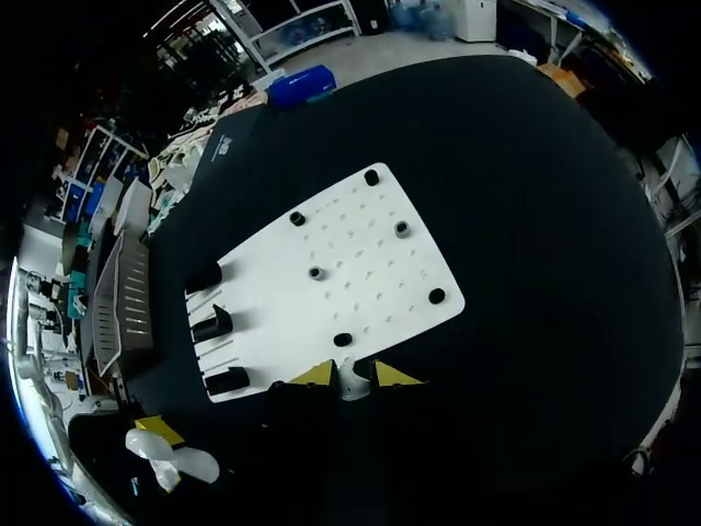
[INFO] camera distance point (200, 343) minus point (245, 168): -48 mm
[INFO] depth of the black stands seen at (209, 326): 201 mm
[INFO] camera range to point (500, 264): 167 mm
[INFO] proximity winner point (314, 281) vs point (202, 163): point (314, 281)
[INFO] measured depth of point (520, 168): 173 mm
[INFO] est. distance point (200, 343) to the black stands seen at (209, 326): 60 mm
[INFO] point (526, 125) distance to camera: 177 mm
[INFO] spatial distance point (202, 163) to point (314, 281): 654 mm
